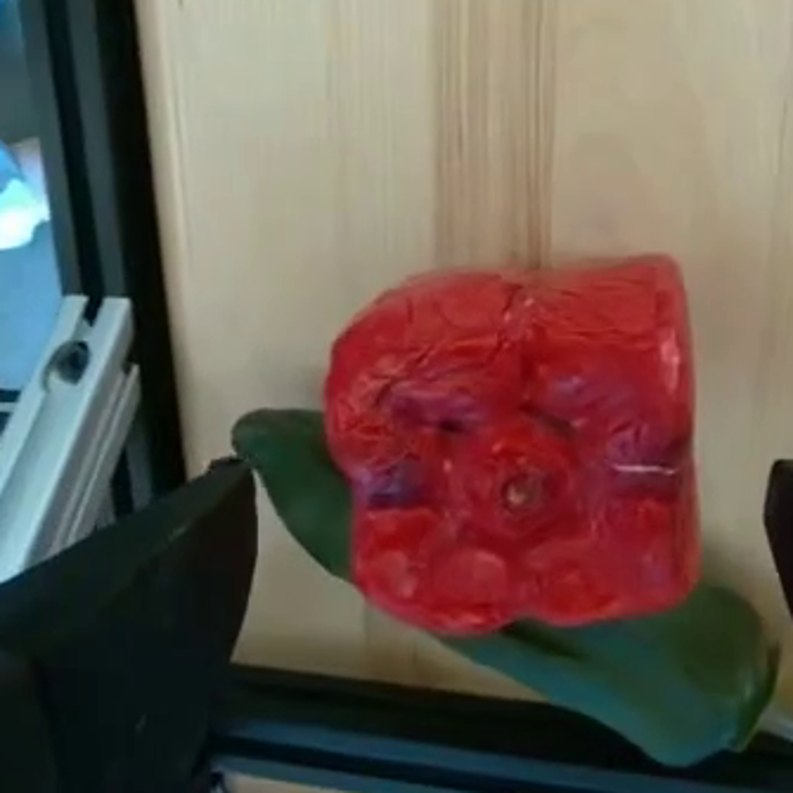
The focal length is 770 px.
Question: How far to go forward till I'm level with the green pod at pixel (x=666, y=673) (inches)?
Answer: Roughly 0.9 in ahead of the tips.

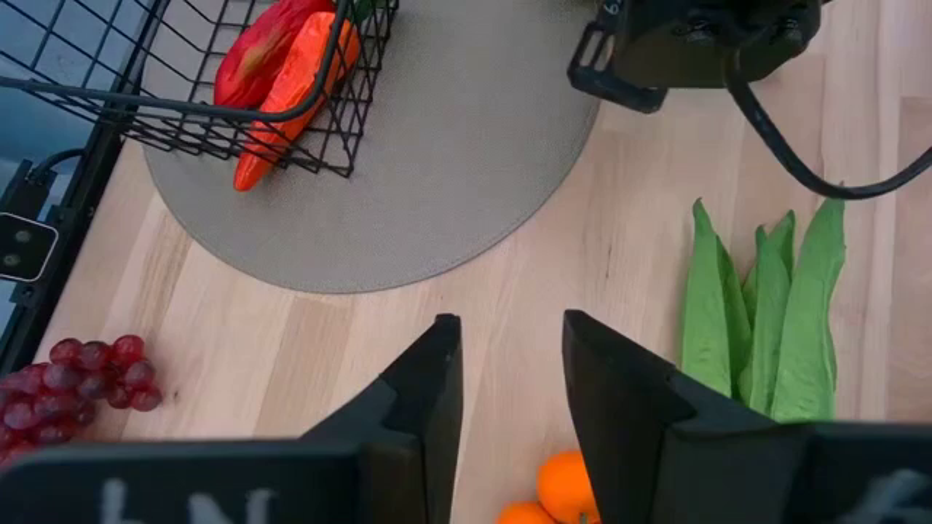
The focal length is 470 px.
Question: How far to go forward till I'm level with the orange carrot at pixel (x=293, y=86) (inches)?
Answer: Roughly 10.2 in ahead of the tips.

